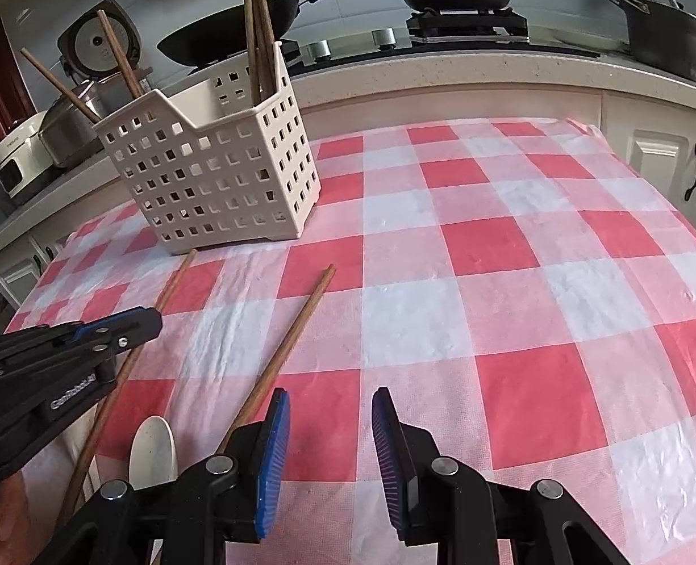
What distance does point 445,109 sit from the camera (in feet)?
1.35

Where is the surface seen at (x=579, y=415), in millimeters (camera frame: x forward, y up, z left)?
(122, -56, -104)

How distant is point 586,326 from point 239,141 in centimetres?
23.7

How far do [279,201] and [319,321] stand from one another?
0.324ft

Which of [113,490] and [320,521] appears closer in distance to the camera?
[113,490]

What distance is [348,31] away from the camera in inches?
31.15

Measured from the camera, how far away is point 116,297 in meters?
0.28

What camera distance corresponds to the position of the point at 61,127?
0.56 metres

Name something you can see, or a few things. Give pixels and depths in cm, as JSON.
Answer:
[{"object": "red-and-white tablecloth", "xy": [525, 292], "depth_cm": 18.1}, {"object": "counter", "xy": [440, 70], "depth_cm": 36.3}, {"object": "held chopstick", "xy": [173, 286], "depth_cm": 26.4}, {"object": "white spoon", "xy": [153, 451], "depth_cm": 13.0}, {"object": "free chopstick", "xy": [292, 331], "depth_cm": 19.3}]

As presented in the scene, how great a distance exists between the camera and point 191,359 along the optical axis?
0.20 meters

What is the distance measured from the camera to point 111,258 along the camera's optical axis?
35.2cm

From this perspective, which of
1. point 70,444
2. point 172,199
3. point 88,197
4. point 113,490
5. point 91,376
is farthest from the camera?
point 88,197

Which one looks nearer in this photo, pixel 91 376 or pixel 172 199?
pixel 91 376

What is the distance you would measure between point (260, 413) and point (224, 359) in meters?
0.05

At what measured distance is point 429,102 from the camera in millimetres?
403

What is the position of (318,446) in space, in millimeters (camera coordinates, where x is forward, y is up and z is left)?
(142, -72, 12)

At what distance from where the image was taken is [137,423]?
0.551 feet

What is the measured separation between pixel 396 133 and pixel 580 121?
11.22 inches
